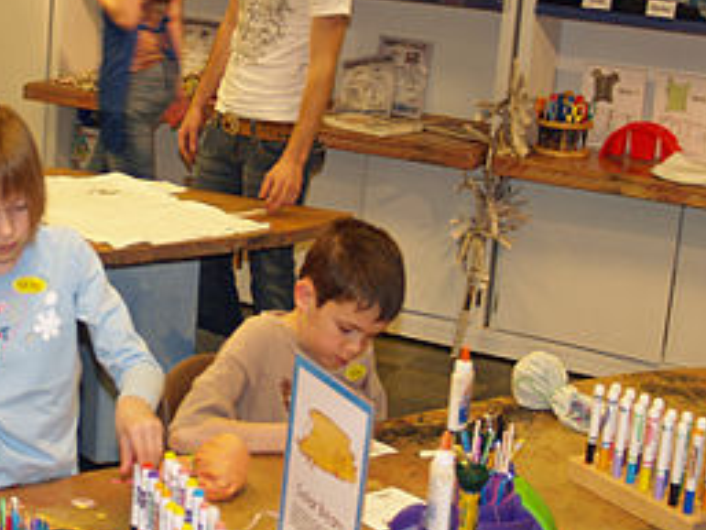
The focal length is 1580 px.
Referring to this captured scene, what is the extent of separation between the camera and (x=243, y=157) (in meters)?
4.90

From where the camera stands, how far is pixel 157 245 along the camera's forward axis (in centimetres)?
417

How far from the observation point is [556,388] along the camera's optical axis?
3.21 m

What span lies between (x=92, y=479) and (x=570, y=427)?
1.00 metres

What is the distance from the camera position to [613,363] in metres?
6.05

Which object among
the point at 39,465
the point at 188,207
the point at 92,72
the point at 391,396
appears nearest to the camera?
the point at 39,465

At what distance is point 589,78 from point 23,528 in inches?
179

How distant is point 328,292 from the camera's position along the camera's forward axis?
2856mm

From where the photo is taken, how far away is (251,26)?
485cm

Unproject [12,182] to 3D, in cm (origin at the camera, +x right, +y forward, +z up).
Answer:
(-54, 246, 13)

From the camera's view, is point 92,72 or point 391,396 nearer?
point 391,396

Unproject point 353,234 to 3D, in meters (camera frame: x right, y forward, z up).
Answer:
(0.00, 2.87, 0.05)

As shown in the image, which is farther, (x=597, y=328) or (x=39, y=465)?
(x=597, y=328)

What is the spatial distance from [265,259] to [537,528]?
227 centimetres

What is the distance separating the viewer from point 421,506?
8.30ft

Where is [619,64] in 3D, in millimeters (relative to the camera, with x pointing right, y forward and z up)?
(1021, 6257, 777)

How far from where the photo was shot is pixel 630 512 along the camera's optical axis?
2.76 metres

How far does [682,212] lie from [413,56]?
130 cm

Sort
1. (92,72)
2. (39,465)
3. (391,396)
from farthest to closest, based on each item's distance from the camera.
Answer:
1. (92,72)
2. (391,396)
3. (39,465)

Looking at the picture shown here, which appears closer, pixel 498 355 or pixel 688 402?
pixel 688 402

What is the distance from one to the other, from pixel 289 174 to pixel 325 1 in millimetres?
519

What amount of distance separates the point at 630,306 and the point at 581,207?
0.41 metres

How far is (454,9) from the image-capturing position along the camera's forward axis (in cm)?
636
